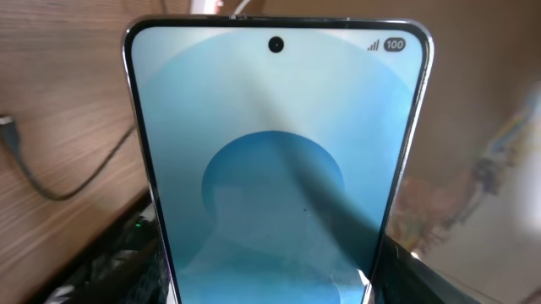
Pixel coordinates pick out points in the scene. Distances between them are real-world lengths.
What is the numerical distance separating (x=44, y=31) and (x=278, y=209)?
0.851ft

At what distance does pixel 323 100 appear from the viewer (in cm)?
7.0

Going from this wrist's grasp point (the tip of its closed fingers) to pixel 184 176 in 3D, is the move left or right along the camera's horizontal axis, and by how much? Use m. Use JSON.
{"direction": "left", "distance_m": 0.024}

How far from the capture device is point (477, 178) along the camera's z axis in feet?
3.428

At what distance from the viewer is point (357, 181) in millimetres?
80

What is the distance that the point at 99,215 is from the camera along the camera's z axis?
435mm

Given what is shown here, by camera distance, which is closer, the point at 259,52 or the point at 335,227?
the point at 259,52

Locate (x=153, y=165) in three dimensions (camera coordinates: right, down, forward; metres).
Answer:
(-0.033, 0.004, 0.078)

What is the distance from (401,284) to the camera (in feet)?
0.255

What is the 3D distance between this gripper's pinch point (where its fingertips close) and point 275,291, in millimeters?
17

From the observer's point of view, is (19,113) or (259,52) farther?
(19,113)

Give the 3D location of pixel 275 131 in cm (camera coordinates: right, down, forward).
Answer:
(0.1, -0.6, 7.4)

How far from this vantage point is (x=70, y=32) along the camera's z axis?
0.243 m

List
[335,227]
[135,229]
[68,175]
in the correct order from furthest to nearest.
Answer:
[135,229], [68,175], [335,227]

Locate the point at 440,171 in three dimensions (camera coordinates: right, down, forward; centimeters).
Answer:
(55.7, 6.2, 89.2)

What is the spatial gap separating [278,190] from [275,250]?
2.3 cm

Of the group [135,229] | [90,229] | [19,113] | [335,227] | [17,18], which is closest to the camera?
[335,227]

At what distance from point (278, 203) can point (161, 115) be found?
0.042m

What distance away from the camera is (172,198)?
82 mm

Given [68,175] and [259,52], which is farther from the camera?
[68,175]

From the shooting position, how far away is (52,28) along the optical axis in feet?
0.744

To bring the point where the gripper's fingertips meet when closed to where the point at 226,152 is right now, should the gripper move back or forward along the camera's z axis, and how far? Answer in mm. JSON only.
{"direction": "back", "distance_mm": 19}

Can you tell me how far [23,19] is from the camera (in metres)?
0.203

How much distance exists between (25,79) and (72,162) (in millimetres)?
123

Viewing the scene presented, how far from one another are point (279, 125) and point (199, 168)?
26 mm

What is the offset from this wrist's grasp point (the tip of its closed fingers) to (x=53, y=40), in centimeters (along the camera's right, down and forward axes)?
(-18.5, -13.0, 13.7)

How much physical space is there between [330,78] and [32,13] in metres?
0.257
